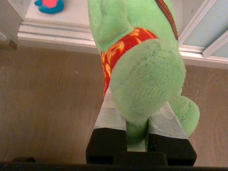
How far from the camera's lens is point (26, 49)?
785 mm

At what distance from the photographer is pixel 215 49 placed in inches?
25.00

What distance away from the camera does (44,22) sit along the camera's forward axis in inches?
29.19

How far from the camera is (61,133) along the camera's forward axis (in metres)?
0.680

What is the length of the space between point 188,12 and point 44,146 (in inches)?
34.55

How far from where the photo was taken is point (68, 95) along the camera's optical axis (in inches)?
28.56

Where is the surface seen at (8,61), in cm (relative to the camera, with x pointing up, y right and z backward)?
(11.5, -52.1, -76.5)

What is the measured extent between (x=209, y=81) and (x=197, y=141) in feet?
0.991

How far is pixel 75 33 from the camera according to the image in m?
0.732

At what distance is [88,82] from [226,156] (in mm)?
717

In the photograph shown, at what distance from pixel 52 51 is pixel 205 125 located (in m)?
0.832

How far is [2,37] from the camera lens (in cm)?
71.4

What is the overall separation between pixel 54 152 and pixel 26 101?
0.266 meters

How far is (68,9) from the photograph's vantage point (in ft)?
2.475

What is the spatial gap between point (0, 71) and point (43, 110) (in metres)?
0.299

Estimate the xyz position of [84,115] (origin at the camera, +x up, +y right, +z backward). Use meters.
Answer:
(-0.138, -0.133, -0.701)

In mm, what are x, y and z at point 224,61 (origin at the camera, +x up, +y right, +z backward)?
(114, 535, -716)

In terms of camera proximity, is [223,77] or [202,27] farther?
[223,77]

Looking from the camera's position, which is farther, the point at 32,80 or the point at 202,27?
the point at 32,80

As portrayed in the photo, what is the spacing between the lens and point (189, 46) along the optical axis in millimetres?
705
